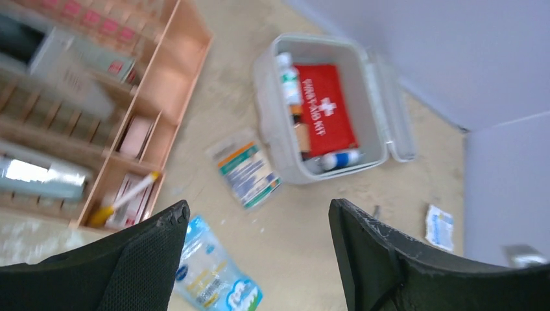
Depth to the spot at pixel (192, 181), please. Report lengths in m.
0.431 m
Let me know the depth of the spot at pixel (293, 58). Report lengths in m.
0.544 m
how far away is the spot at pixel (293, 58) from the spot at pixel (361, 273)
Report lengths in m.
0.495 m
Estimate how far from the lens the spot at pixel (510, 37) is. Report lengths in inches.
23.3 in
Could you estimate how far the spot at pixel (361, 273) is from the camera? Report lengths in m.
0.111 m
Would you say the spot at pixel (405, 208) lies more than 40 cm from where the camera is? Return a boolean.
True
